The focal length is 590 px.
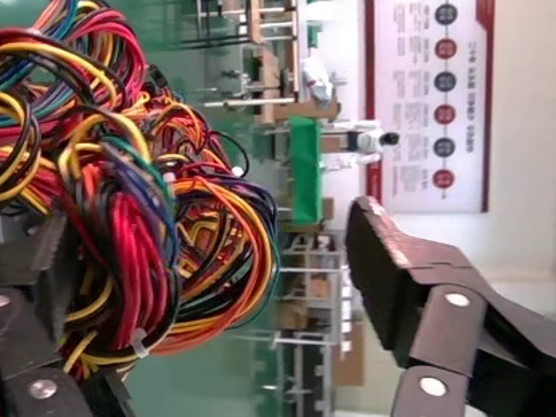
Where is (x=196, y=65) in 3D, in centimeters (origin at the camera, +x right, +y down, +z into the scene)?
(-59.2, -102.7, 414.3)

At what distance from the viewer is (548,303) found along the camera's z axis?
8400 mm

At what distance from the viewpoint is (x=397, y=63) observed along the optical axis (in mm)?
8490

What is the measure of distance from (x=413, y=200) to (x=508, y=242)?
134.2 cm

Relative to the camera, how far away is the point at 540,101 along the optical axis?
8298 millimetres

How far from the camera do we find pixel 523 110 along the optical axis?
8.342 metres

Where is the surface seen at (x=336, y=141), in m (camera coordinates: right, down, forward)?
(0.664, -0.798, 7.185)

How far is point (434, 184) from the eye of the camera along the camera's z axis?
863.1 centimetres

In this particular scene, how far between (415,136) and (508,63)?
1.455 metres

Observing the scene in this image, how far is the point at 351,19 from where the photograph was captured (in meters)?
8.467

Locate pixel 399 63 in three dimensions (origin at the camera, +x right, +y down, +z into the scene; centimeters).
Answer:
(163.8, -200.8, 848.8)

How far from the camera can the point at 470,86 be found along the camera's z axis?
27.573 feet

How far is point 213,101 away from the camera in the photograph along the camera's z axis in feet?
14.819

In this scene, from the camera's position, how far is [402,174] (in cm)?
867.9
